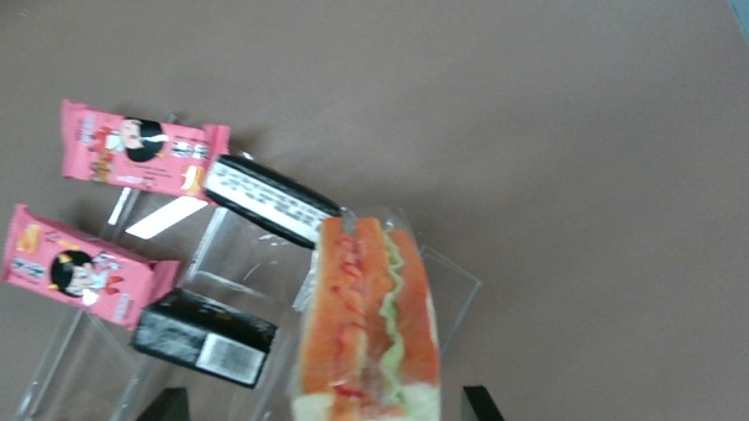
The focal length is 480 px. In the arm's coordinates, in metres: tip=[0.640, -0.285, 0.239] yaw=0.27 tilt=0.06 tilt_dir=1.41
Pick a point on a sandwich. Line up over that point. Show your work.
Sandwich: at (368, 358)
Where the gripper would land: (329, 392)
Offset right in the image ≈ 0.013 m
Offset up in the image ≈ 0.008 m
Image right, in the arm's axes = (cos(yaw), sin(yaw)) = (cos(0.27), sin(0.27)) = (0.964, 0.267)
Image up, in the arm's axes = (-sin(yaw), cos(yaw)) = (-0.267, 0.964)
Move = offset right * image right + offset up * image up = 0.013 * (0.964, 0.267) + 0.008 * (-0.267, 0.964) = (0.010, 0.011) m
Goal = tip + move = (0.640, -0.285) + (0.010, 0.011) = (0.650, -0.274) m
Distance to move = sqrt(0.010^2 + 0.011^2) = 0.015 m
Already lined up (within 0.02 m)? 0.015 < 0.02, so yes
